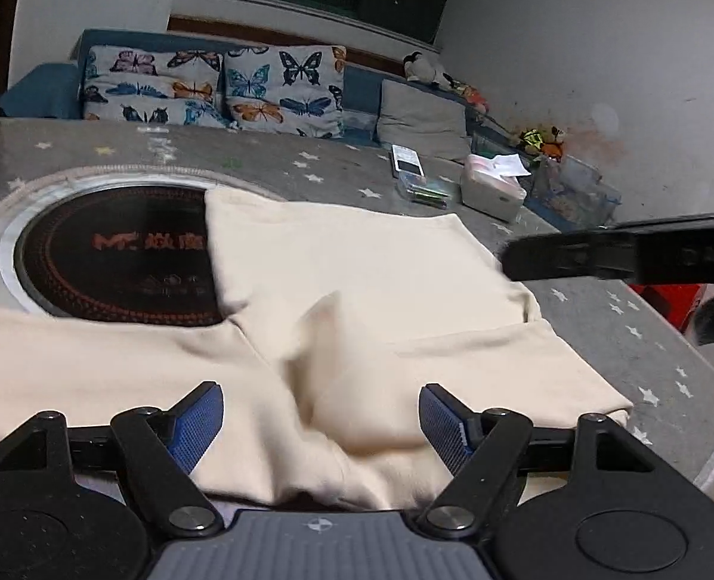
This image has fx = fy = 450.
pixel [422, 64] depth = 2.42 m.
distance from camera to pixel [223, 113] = 1.90 m.
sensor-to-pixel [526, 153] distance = 2.34 m.
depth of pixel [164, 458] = 0.08 m.
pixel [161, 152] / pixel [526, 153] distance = 2.31 m.
